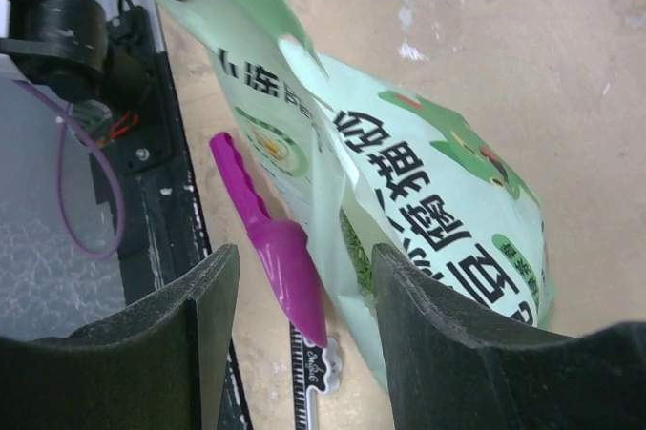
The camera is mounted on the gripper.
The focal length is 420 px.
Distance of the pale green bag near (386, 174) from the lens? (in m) 0.188 meters
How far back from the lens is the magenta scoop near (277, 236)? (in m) 0.348 meters
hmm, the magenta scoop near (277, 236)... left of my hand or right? left
